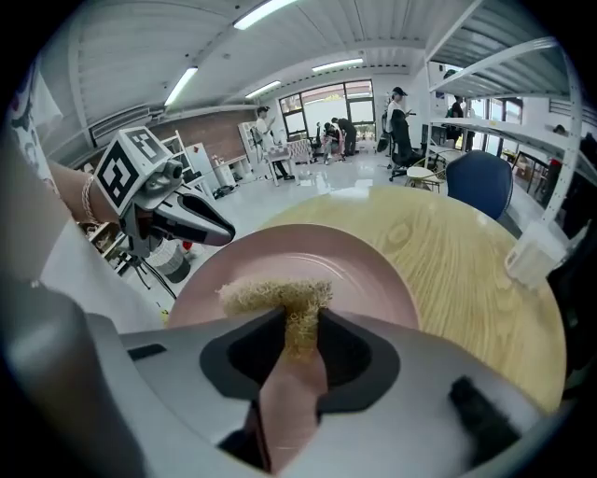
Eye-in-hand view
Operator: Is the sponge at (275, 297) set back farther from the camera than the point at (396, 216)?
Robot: No.
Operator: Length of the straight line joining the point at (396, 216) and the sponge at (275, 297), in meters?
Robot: I'd say 0.239 meters.
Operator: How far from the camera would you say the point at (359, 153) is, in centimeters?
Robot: Its depth is about 420.1 centimeters.
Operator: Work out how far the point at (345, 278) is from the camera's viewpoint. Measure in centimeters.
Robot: The camera is 16.0 centimeters from the point at (345, 278).
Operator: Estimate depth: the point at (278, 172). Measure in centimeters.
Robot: Its depth is about 316.7 centimeters.
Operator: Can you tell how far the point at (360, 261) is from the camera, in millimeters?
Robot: It's about 160 millimeters away.
